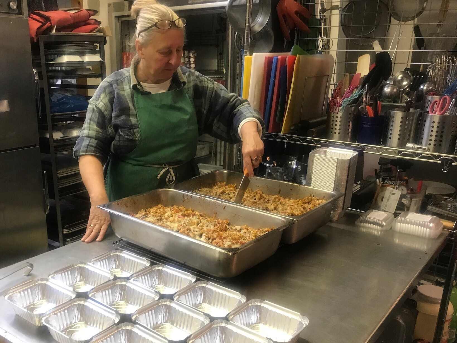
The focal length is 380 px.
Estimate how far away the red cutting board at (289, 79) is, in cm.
165.8
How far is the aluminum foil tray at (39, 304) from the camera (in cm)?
94.5
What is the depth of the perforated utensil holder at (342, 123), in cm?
162.2
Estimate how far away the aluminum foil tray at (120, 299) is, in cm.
96.3
